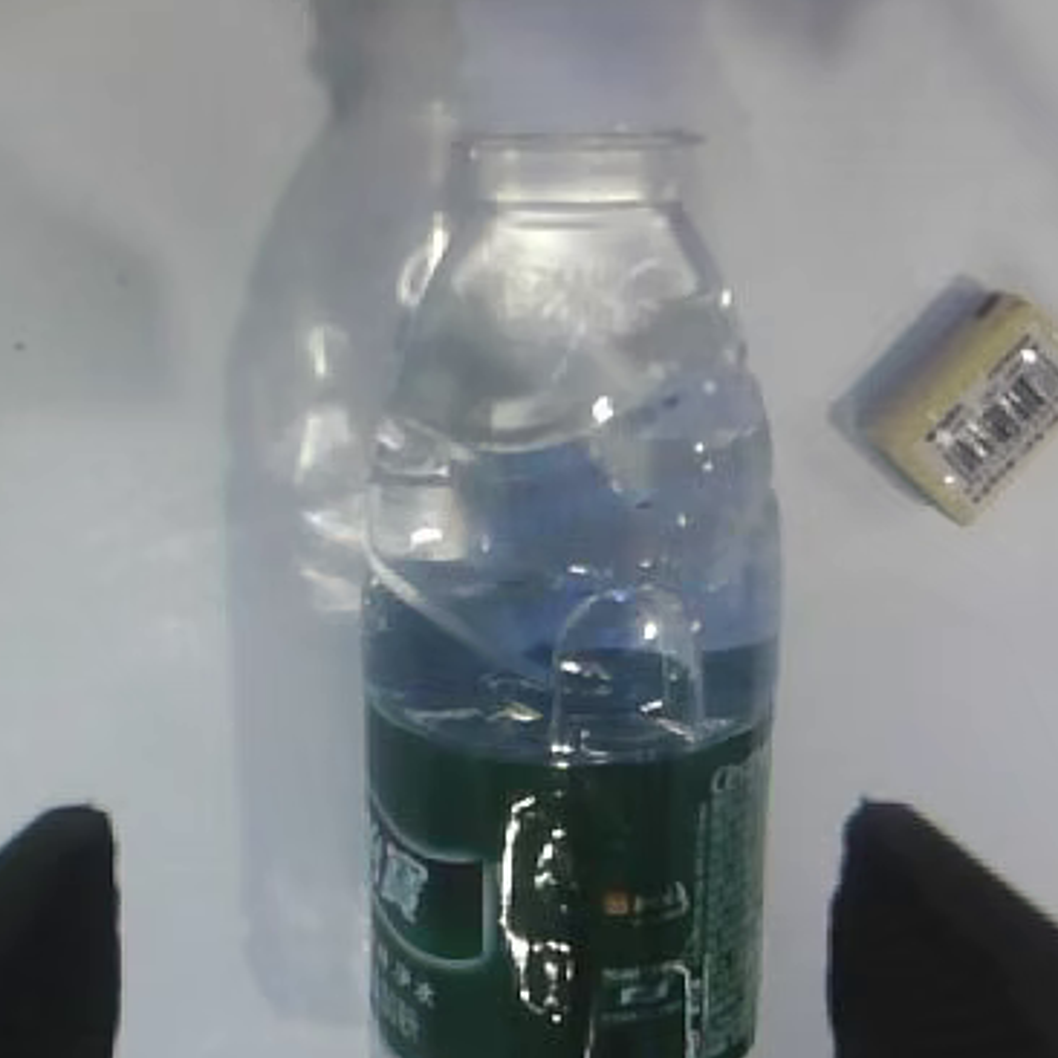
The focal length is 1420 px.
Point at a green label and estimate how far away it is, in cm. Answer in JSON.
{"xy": [475, 854], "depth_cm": 19.0}
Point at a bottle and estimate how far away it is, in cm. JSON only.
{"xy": [573, 871], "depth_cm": 18.8}
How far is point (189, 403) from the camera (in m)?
0.219
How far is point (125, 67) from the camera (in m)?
0.203
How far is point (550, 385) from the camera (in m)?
0.179
